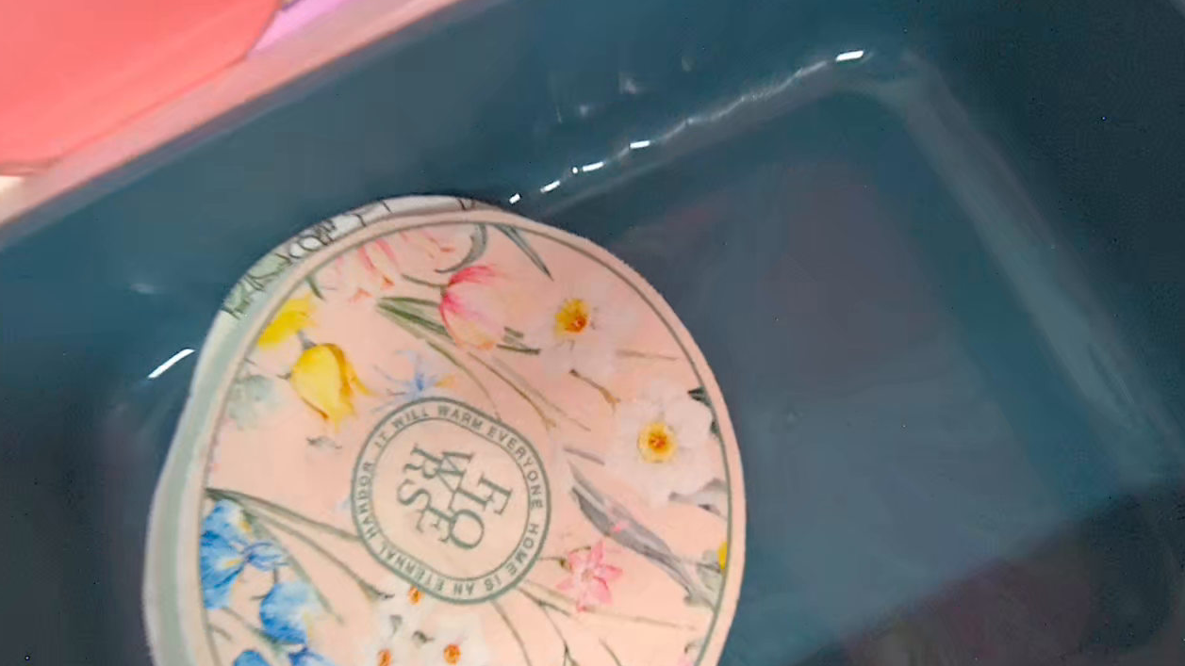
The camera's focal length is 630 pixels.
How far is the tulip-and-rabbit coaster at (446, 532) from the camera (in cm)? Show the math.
Physical size ~ 19.2 cm
Opposite edges: (161, 479), (719, 649)
Size in the image = sqrt((719 - 161)**2 + (649 - 479)**2) = 583 px
Distance from the camera = focal length * physical size / size in the image = 630 * 19.2 / 583 = 20.7 cm
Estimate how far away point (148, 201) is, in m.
0.187
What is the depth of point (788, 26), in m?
0.216
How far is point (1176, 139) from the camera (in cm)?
15.7
